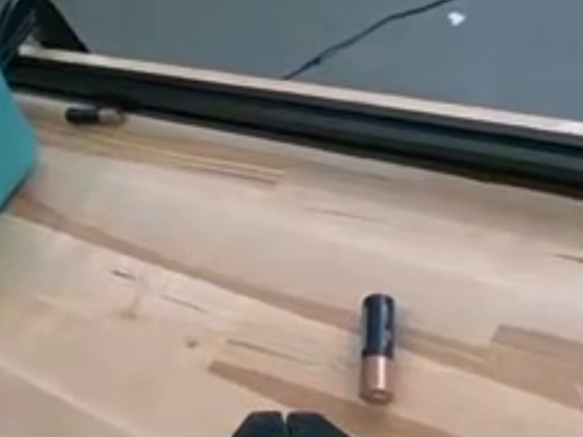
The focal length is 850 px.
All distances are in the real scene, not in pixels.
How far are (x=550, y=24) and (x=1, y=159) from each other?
1.432 meters

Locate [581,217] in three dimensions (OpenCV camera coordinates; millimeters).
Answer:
(126, 0, 387)

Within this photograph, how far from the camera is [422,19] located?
1877 millimetres

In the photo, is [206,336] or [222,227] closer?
[206,336]

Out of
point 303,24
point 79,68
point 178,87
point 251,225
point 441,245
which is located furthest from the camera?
point 303,24

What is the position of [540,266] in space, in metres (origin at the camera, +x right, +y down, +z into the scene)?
(0.107, 0.022, 0.378)

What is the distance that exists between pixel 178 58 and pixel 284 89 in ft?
5.450

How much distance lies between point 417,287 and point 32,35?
383 millimetres

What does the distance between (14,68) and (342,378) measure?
1.245 feet

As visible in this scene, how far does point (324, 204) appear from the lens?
44.5cm

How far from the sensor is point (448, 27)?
72.16 inches

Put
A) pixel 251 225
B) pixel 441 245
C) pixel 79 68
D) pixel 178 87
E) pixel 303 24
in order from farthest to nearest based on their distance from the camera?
pixel 303 24 > pixel 79 68 > pixel 178 87 > pixel 251 225 > pixel 441 245

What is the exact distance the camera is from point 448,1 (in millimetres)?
1887

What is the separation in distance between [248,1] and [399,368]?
1.886 meters

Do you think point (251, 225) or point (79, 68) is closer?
point (251, 225)

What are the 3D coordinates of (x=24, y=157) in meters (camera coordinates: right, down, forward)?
(-0.172, -0.039, 0.540)

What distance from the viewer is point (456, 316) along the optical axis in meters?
0.376

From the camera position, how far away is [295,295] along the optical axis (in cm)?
41.2

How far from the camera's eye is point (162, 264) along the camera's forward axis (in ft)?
1.498

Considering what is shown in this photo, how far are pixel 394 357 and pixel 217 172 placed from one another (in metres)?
0.169

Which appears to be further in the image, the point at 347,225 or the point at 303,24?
the point at 303,24

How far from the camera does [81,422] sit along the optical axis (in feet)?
1.327

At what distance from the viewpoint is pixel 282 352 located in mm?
393
